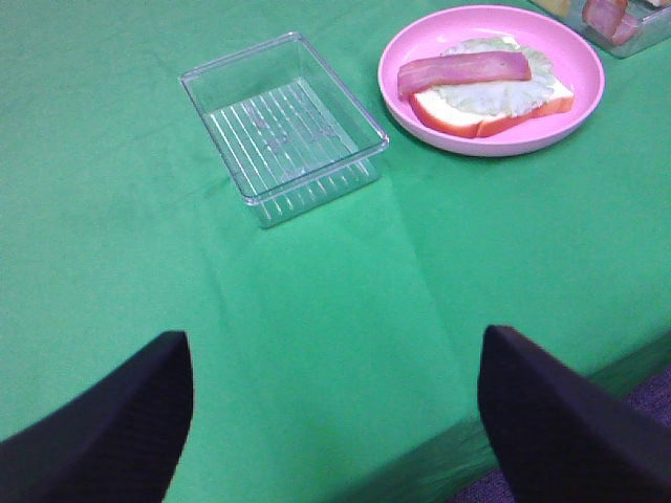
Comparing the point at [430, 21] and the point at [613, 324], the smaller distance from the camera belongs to the point at [613, 324].
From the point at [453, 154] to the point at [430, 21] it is 17.2 cm.
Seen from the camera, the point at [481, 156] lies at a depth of 47.8 cm.
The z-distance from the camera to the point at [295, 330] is 39.2 cm.
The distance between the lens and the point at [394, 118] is 51.9 cm.
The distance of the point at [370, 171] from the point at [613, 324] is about 22.2 cm.
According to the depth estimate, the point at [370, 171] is 45.6 cm from the camera.
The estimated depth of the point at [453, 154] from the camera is 48.4 cm.
